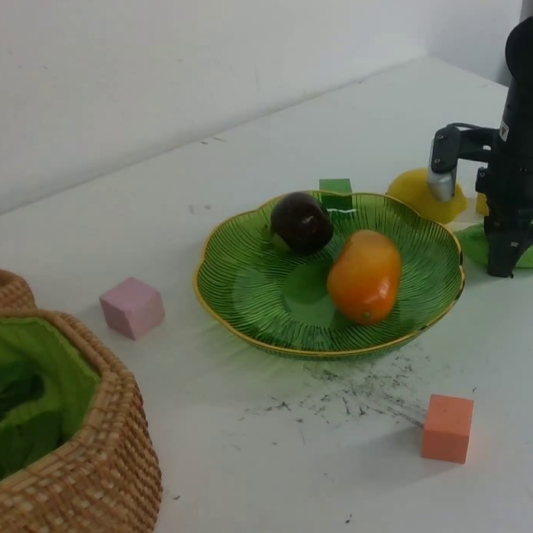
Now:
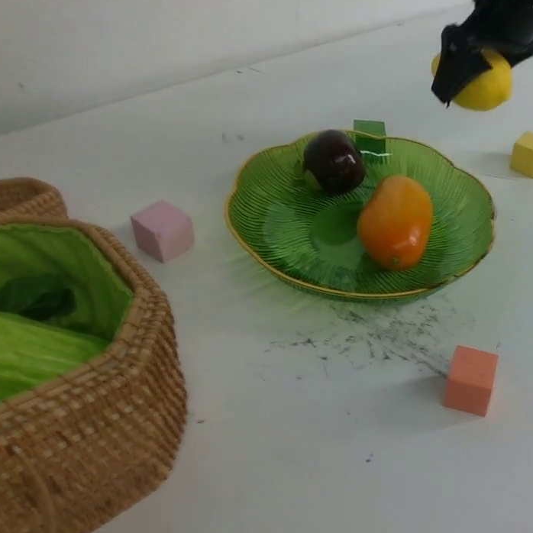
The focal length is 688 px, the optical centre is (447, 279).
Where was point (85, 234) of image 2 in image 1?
[50, 322]
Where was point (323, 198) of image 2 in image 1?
[293, 258]
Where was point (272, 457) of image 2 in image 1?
[253, 527]
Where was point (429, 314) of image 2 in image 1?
[404, 365]
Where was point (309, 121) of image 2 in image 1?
[276, 184]
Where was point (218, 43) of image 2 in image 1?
[179, 117]
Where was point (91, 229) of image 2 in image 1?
[56, 317]
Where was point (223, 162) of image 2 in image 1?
[191, 232]
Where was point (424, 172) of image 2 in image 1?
[390, 224]
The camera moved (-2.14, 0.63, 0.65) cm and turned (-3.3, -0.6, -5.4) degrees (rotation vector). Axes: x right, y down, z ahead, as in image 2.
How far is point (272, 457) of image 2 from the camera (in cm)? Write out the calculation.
In image 1: (253, 527)
Lens distortion: small
Corrected for the turn = (253, 527) rotated by (3.3, 0.6, 5.4) degrees = (244, 464)
Shift in x = 244 - 272 = -28 px
Pixels from centre = 244 - 447 = -203 px
Depth = (focal length * move right - pixels from centre * move ahead) / shift = (688 * (-2.14) - (-203) * 0.65) / (-28) = (-1472.32 - (-131.95)) / (-28) = -1340.37 / (-28) = 47.9 cm
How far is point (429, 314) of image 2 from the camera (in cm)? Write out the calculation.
In image 1: (404, 365)
Lens distortion: small
Corrected for the turn = (404, 365) rotated by (3.3, 0.6, 5.4) degrees = (405, 321)
Shift in x = 405 - 429 = -24 px
Pixels from centre = 405 - 447 = -42 px
Depth = (focal length * move right - pixels from centre * move ahead) / shift = (688 * (-2.14) - (-42) * 0.65) / (-24) = (-1472.32 - (-27.3)) / (-24) = -1445.02 / (-24) = 60.2 cm
